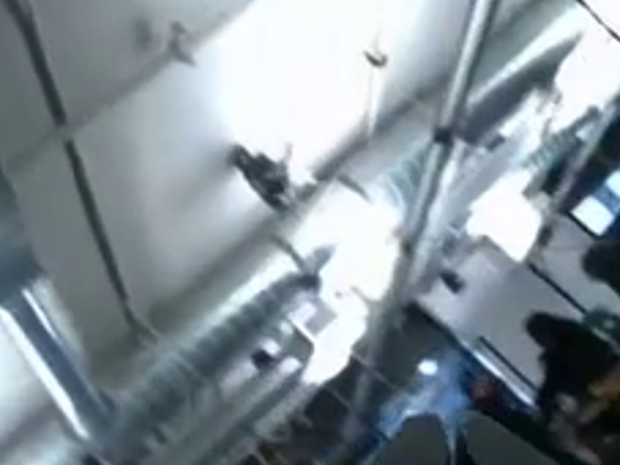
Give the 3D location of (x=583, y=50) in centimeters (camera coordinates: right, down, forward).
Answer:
(152.6, -100.6, 489.6)

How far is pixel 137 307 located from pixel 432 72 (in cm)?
203.7

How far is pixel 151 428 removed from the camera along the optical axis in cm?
480.3

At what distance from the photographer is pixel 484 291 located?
4.878 meters

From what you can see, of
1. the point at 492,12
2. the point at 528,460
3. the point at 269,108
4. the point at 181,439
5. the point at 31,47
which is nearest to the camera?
the point at 528,460

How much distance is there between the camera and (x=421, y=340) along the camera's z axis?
4.950m

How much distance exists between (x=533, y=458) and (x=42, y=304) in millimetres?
3581

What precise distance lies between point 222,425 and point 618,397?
2.170m

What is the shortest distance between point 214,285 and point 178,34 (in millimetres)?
1736

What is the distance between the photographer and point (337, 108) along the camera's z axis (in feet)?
14.651

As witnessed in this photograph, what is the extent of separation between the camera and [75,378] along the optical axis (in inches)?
157.66

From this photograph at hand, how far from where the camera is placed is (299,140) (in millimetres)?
4433

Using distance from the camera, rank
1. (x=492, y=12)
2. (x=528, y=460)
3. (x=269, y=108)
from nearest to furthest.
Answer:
(x=528, y=460), (x=269, y=108), (x=492, y=12)

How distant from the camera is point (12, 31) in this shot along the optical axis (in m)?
2.763

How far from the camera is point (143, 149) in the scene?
3602 mm

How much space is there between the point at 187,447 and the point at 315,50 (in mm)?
2303

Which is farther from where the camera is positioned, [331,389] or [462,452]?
[331,389]

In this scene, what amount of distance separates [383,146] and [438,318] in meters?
1.010

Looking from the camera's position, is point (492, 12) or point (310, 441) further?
point (310, 441)

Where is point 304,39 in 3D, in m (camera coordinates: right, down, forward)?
(-0.014, -0.826, 3.902)

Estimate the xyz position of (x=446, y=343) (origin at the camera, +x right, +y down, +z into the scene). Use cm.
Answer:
(77.4, 62.5, 490.5)

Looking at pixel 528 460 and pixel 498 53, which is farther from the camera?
pixel 498 53

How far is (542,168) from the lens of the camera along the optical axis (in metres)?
4.886
